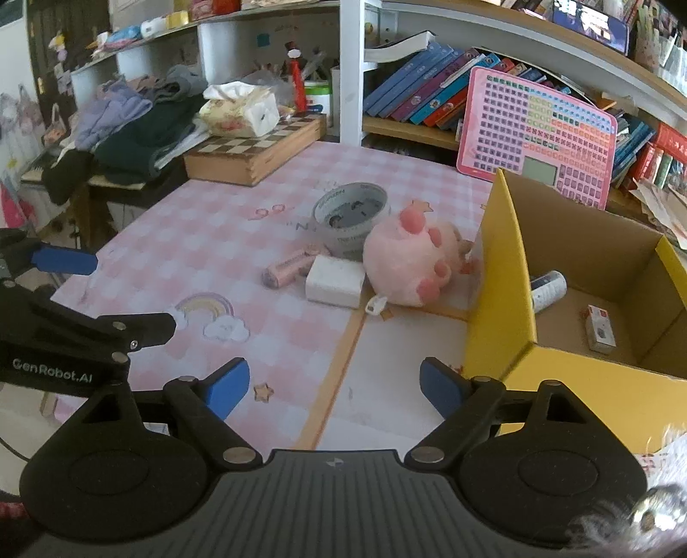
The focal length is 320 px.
The z-distance from the camera to pixel column 193, row 298 is 0.31 meters.
From the viewpoint of this photo, pixel column 223, row 483 is 0.05 meters away.
Pixel column 587, row 334 has a depth from the camera of 0.26 meters.
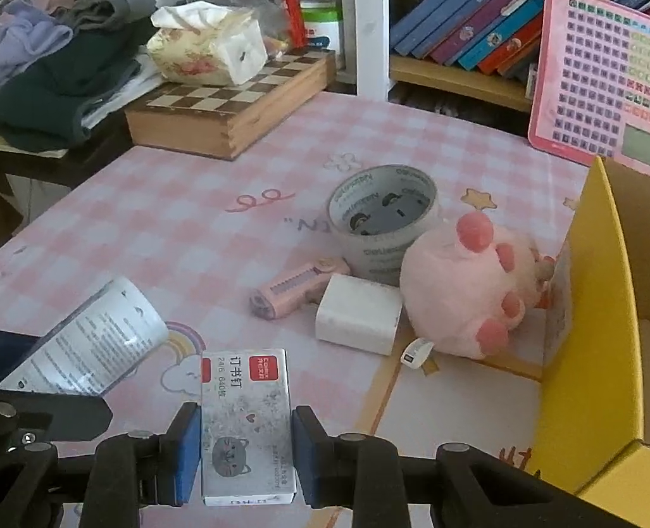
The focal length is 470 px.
The z-distance from the camera to pixel column 365, row 122 is 0.56 meters.
From the viewpoint of this photo, pixel column 462, row 183 is 0.46 meters away.
Pixel column 170, row 316 has a depth from the camera of 0.32 meters.
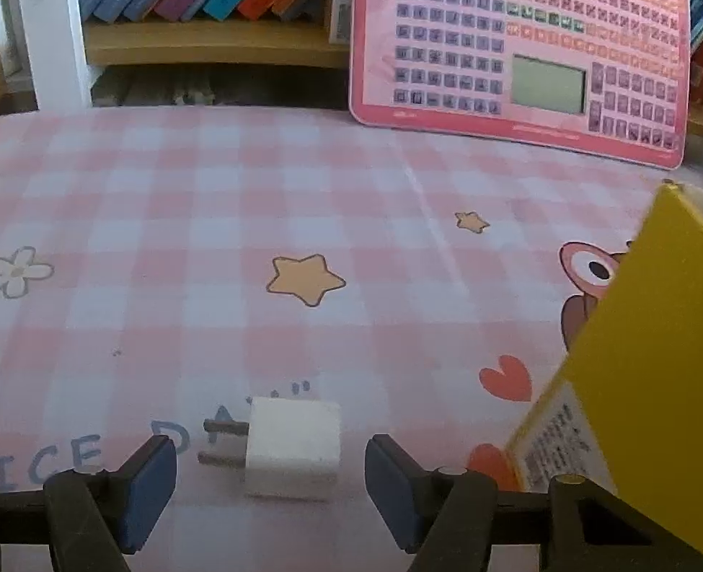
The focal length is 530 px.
The z-distance from the camera to pixel column 673, row 451 is 0.11 meters.
From the viewpoint of this photo, pixel column 326, row 60 is 0.39 meters away.
Pixel column 293, row 333 has a depth from the camera of 0.22 meters.
